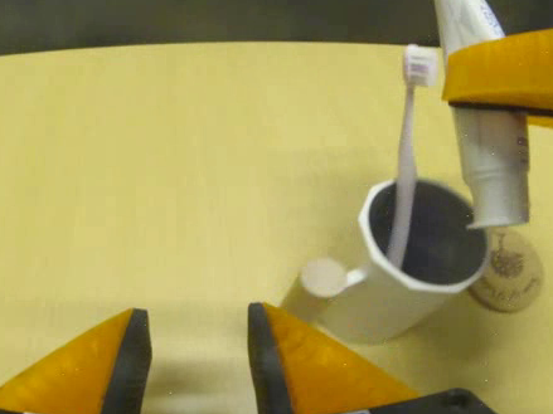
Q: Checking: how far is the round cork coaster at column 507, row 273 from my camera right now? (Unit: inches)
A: 12.8 inches
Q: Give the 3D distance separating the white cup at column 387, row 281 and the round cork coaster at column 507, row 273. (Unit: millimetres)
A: 197 millimetres
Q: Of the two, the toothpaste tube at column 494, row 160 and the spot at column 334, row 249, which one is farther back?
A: The spot at column 334, row 249
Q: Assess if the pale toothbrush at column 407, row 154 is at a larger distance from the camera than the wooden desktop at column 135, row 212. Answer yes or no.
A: No
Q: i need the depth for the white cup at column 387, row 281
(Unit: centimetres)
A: 20.7 centimetres
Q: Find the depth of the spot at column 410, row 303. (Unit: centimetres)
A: 21.3 centimetres
